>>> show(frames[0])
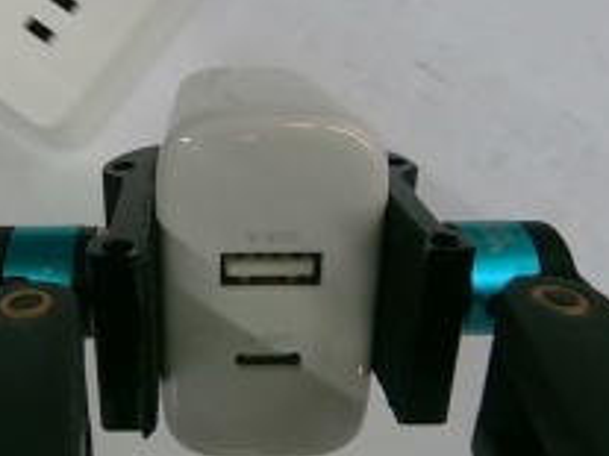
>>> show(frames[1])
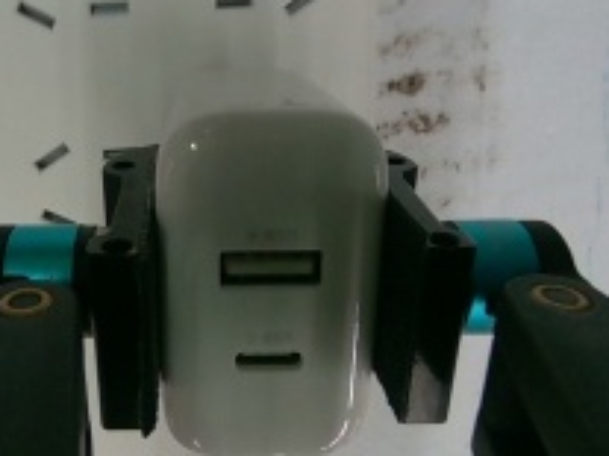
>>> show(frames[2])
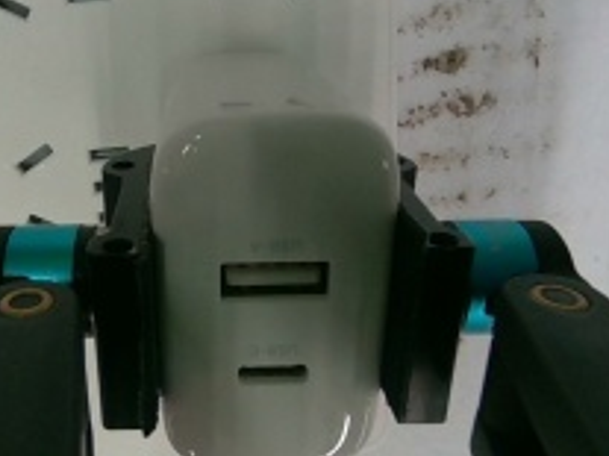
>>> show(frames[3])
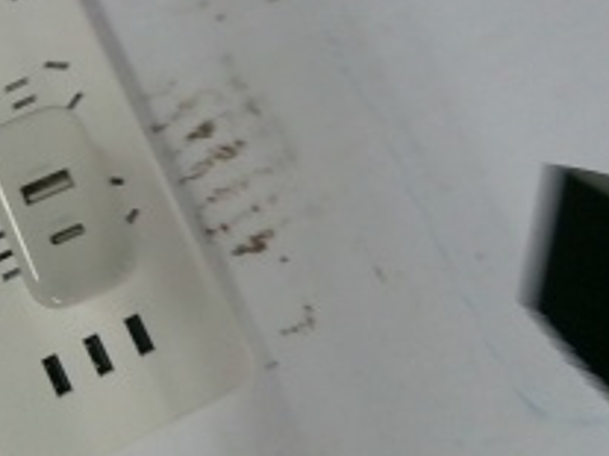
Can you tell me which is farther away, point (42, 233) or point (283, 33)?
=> point (283, 33)
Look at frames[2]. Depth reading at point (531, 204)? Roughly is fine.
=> approx. 173 mm
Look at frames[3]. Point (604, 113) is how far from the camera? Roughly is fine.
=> approx. 271 mm
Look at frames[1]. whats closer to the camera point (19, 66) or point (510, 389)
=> point (510, 389)
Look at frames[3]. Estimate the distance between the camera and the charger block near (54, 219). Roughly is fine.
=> approx. 190 mm
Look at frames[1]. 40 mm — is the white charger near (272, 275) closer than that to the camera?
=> no
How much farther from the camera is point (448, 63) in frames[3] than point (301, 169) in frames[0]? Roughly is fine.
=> 169 mm
